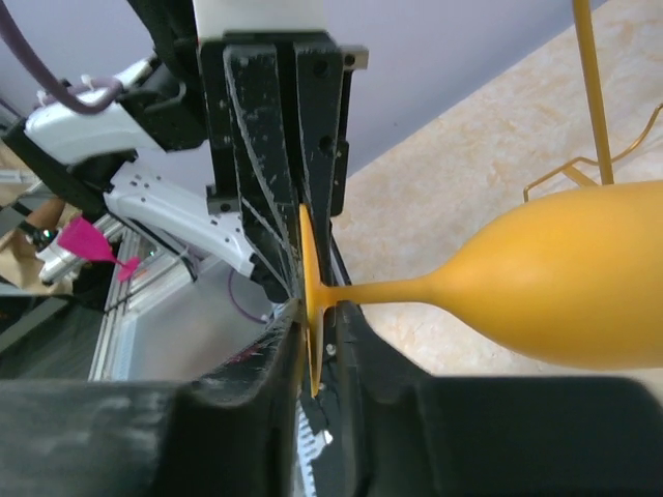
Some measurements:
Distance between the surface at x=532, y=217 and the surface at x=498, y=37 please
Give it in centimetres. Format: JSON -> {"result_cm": 72.9}
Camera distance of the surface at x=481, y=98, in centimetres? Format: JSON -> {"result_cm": 69.2}
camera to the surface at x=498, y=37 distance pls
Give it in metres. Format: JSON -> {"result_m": 0.726}
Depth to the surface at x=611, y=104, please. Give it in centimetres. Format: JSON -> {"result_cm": 53.9}
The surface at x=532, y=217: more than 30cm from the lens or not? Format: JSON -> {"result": false}
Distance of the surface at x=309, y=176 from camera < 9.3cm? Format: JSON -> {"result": false}
